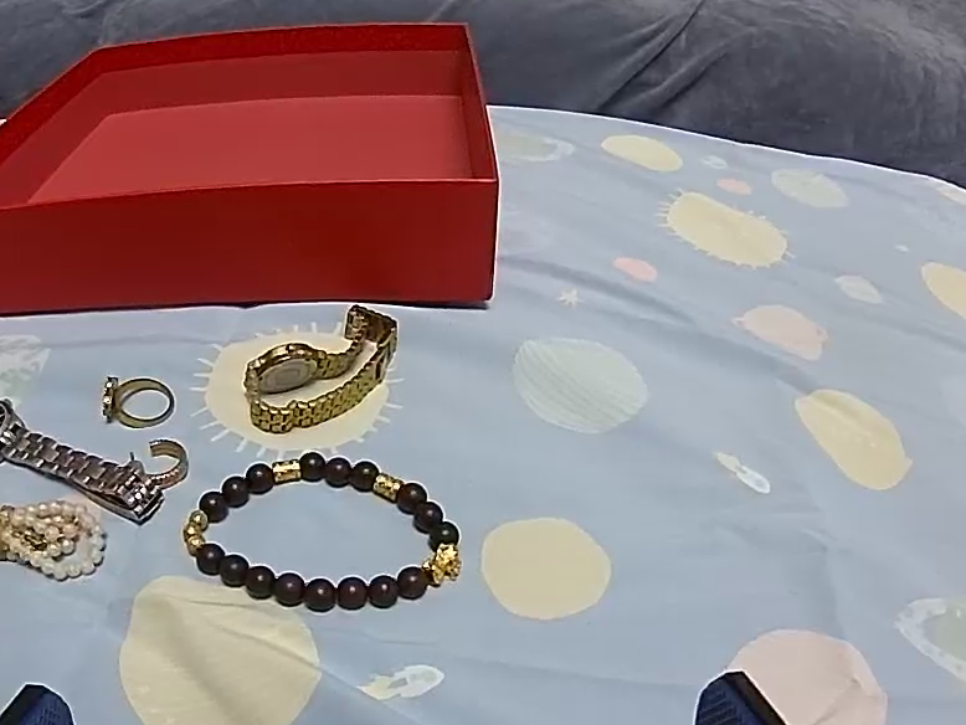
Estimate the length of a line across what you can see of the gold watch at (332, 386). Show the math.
Actual span ≈ 2.5 cm
Edges: (310, 344), (345, 411)
Span in the image = √((345 - 310)² + (411 - 344)²) = 76 px
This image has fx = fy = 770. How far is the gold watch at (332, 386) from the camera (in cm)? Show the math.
Depth = focal length × actual span / span in the image = 770 × 2.5 / 76 = 25.3 cm
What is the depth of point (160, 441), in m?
0.232
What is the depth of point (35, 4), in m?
0.804
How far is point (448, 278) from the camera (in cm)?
27.1
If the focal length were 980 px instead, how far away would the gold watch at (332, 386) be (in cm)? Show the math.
Depth = focal length × actual span / span in the image = 980 × 2.5 / 76 = 32.2 cm
